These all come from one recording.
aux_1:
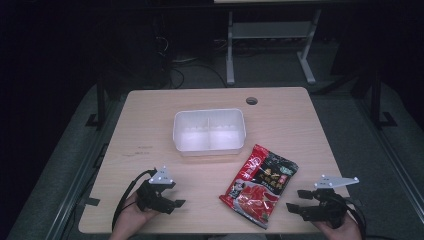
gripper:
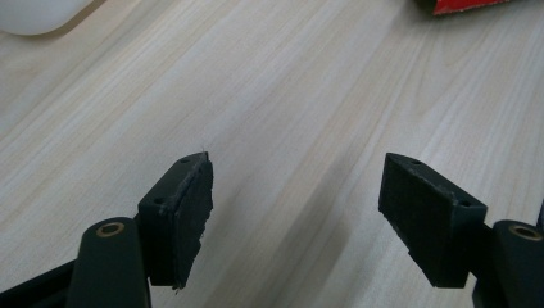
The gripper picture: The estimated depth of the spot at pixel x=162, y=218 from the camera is 62 millimeters.
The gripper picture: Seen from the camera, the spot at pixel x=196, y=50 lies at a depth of 149 millimeters.
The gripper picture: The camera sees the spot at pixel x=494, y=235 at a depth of 62 millimeters.
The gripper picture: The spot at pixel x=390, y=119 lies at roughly 143 millimeters from the camera.
